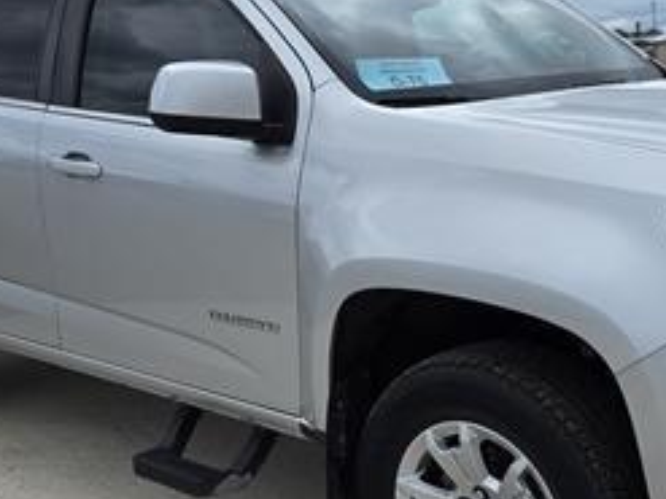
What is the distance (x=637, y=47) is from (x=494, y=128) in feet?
5.93

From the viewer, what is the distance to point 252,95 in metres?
3.41

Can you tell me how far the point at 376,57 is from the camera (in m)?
3.61

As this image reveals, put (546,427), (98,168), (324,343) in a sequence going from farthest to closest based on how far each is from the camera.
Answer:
(98,168) > (324,343) > (546,427)

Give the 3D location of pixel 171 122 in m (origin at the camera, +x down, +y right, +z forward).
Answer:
(-0.33, -0.41, 3.51)

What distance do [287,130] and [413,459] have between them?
0.90 metres

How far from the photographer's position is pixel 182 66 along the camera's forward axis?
343cm

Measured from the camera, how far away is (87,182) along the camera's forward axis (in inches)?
162

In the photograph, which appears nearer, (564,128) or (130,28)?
(564,128)

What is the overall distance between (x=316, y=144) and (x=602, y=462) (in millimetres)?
1113

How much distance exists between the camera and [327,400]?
11.5ft

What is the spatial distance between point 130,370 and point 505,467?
4.79 ft

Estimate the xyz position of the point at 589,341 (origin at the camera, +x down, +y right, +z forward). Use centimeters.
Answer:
(19, 54, 279)

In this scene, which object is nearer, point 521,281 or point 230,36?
point 521,281

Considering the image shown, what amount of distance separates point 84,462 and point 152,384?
109 centimetres

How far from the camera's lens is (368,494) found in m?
3.40

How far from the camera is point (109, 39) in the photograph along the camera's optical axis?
426cm

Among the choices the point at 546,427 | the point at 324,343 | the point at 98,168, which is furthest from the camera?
the point at 98,168

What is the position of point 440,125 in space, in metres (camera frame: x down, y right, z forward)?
(-0.29, 0.26, 3.19)

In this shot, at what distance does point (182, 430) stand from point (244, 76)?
125cm

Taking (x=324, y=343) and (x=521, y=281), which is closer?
(x=521, y=281)

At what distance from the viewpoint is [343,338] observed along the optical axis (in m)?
3.45

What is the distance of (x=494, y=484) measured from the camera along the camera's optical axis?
311cm
